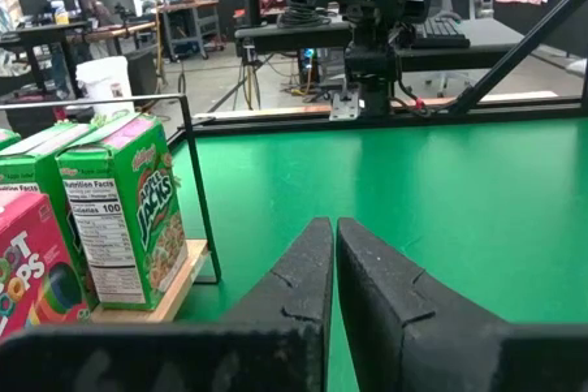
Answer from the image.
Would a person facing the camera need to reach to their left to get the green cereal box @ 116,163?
no

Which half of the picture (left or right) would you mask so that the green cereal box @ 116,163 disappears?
left

